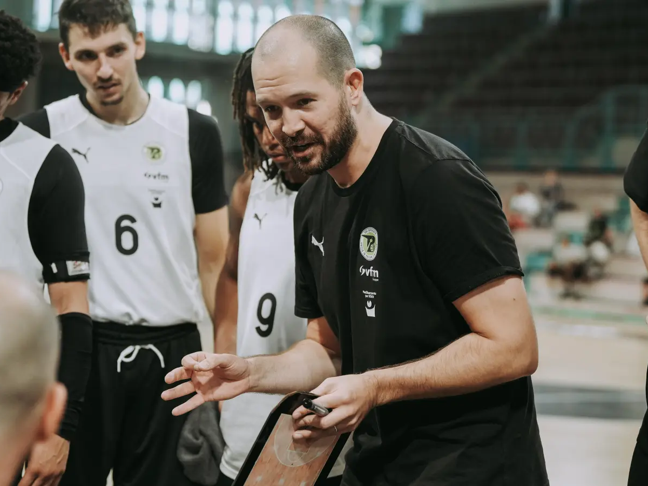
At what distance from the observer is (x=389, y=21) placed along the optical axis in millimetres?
25448

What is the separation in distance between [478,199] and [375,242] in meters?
0.29

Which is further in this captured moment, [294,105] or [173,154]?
[173,154]

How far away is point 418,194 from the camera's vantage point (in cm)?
205

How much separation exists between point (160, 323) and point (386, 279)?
4.27ft

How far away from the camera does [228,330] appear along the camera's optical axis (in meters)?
3.36

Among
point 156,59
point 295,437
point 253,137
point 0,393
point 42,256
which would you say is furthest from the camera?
point 156,59

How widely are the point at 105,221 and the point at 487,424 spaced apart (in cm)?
168

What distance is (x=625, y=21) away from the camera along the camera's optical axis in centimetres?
1998

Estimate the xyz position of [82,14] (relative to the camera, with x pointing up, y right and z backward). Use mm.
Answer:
(857, -903, -3265)

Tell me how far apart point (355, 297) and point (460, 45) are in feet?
72.3

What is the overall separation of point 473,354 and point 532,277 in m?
13.6

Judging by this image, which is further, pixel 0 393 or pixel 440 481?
pixel 440 481

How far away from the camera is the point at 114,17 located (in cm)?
329

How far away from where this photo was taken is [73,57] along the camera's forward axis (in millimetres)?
3285

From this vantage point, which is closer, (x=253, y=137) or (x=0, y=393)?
(x=0, y=393)

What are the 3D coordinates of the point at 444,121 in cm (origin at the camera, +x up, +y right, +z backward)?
(262, 258, -1857)

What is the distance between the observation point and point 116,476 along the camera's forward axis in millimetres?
3213

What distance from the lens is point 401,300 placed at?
2115mm

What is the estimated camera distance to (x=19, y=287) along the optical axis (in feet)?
4.19

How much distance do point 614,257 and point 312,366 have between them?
1305cm

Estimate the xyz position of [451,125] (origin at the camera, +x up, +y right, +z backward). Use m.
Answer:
(2.49, 2.70, -18.27)

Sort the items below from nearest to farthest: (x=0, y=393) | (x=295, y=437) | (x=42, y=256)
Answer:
(x=0, y=393) < (x=295, y=437) < (x=42, y=256)
